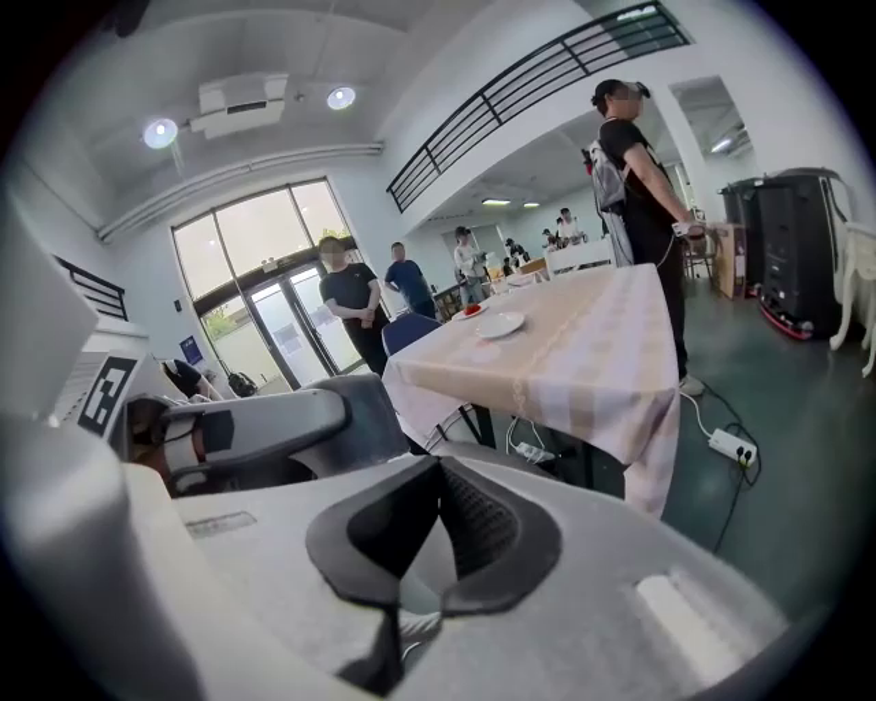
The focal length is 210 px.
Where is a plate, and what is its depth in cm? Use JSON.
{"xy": [500, 325], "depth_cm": 49.9}
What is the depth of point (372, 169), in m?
3.880
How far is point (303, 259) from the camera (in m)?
3.537
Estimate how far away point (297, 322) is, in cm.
359.6
